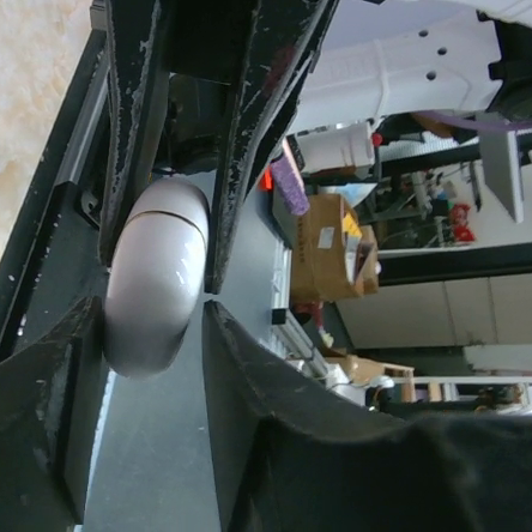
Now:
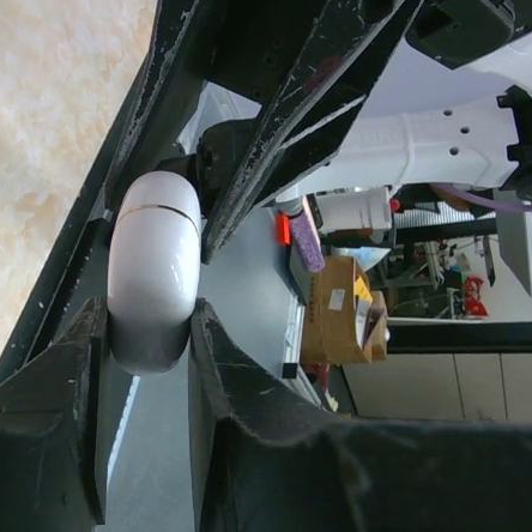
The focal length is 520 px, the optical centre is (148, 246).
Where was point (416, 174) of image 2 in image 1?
[393, 104]
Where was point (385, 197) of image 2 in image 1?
[366, 132]
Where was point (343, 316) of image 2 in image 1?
[333, 254]
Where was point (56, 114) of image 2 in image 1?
[8, 74]
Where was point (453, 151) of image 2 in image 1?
[430, 76]
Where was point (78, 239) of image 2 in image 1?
[45, 205]
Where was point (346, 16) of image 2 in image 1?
moved
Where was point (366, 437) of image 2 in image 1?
on the gripper
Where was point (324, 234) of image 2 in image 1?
[307, 174]
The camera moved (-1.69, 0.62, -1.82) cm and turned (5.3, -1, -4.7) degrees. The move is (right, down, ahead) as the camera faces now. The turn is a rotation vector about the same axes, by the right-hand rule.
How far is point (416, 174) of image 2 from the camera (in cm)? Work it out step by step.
Match in image 1: (393, 104)
Lens distortion: small
With the camera's turn undone = (393, 104) rotated by (-5.3, 1, 4.7) degrees = (408, 174)
Shift in x = 408 - 416 = -8 px, too small to triangulate
Estimated depth ≈ 44.4 cm
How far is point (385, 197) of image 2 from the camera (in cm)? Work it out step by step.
Match in image 1: (366, 132)
Lens distortion: small
With the camera's turn undone = (366, 132) rotated by (-5.3, 1, 4.7) degrees = (380, 199)
Shift in x = 380 - 385 = -5 px, too small to triangulate
Estimated depth ≈ 105.6 cm
